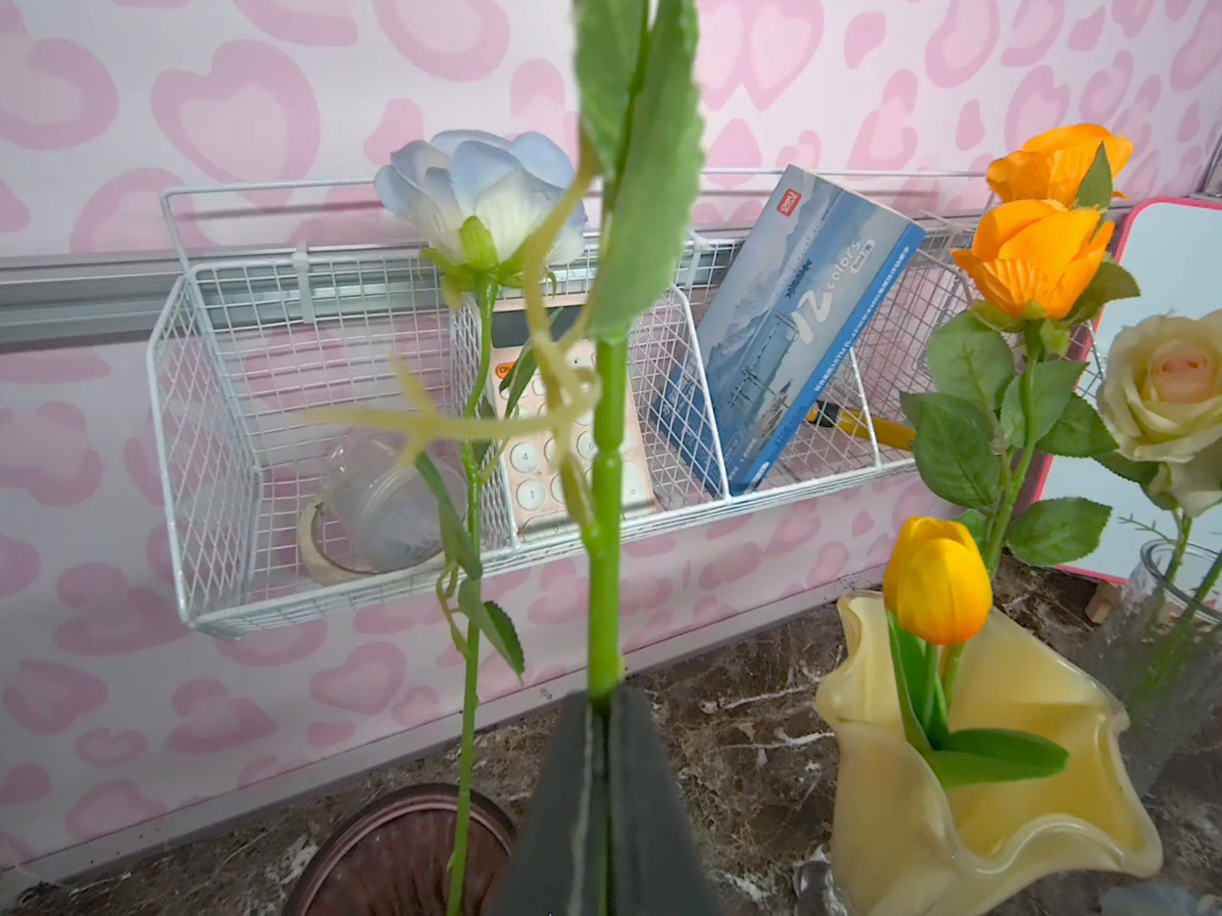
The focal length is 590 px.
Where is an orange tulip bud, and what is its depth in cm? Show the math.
Pixel: (935, 575)
Opposite edges: (921, 638), (961, 524)
Apparent size = √((961 - 921)² + (638 - 524)²) = 121 px
Actual size ≈ 4.1 cm
Depth = focal length · actual size / apparent size = 590 · 4.1 / 121 = 20.0 cm
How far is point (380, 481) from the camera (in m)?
0.284
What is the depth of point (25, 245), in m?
0.288
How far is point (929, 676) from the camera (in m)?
0.242
